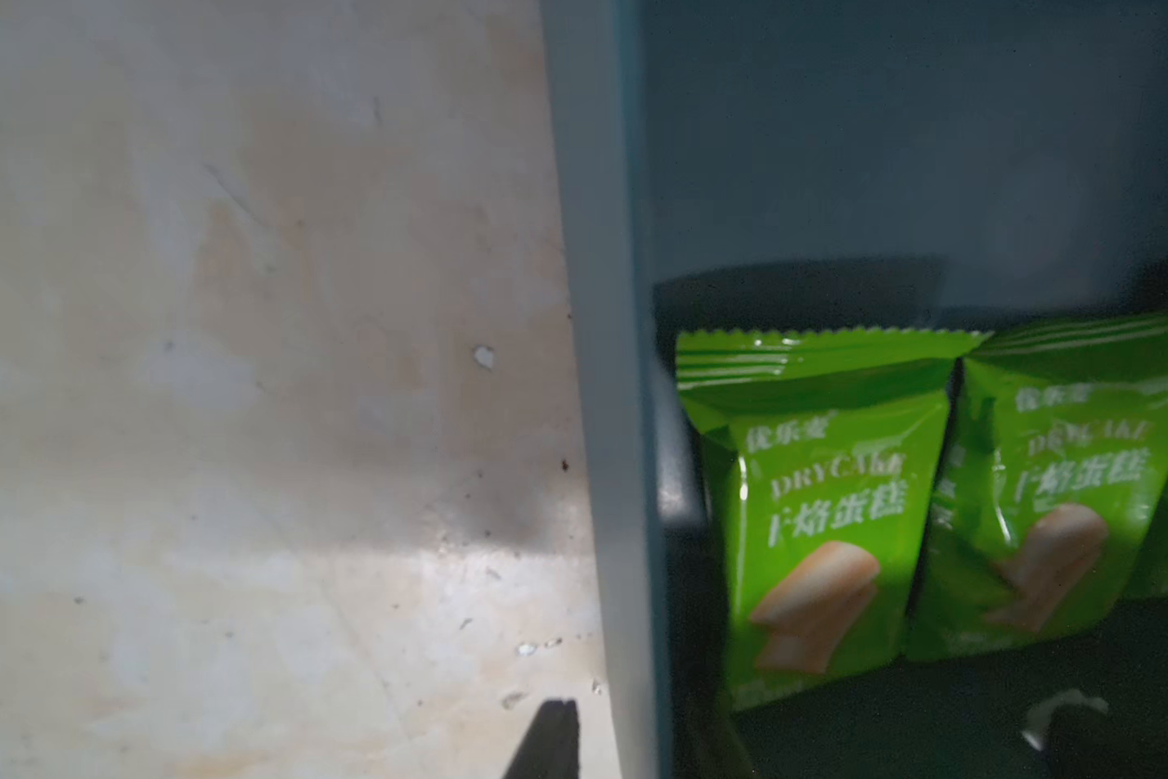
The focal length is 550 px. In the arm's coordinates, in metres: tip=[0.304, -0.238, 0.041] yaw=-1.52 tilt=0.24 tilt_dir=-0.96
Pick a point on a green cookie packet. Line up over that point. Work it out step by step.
Green cookie packet: at (1078, 394)
Spot straight below the gripper: (576, 584)
Gap right in the image ≈ 0.083 m
Gap up in the image ≈ 0.047 m
Image right, in the arm's axes = (cos(yaw), sin(yaw)) = (cos(-1.52), sin(-1.52)) = (0.051, -0.999)
Image up, in the arm's axes = (-sin(yaw), cos(yaw)) = (0.999, 0.051)
Move = gap right · image right + gap up · image up = 0.083 · (0.051, -0.999) + 0.047 · (0.999, 0.051) = (0.051, -0.081) m
New position = tip + move = (0.304, -0.238) + (0.051, -0.081) = (0.355, -0.319) m
Distance to move = √(0.051² + (-0.081)²) = 0.096 m
Lined up before the move (within 0.02 m)? 0.096 ≥ 0.02, so no
